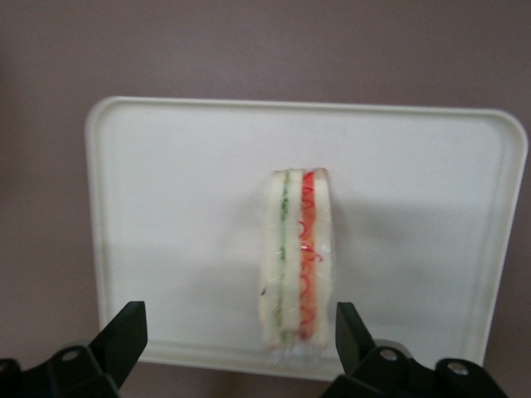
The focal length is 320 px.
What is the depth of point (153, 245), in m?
0.324
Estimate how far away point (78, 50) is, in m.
0.295
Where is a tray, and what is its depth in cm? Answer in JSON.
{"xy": [167, 166], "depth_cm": 30.6}
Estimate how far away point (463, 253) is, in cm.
29.6
